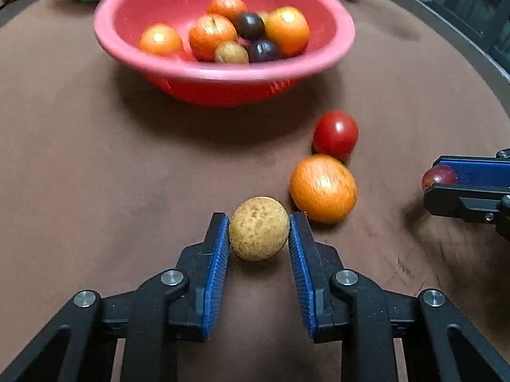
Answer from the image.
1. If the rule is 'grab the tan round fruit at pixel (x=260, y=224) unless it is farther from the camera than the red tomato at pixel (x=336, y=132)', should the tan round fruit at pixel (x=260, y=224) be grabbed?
yes
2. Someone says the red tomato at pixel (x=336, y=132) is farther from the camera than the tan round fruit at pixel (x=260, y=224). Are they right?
yes
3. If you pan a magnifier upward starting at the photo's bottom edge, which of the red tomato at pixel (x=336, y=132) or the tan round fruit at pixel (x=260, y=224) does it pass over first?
the tan round fruit
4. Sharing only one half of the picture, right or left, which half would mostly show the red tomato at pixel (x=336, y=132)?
right
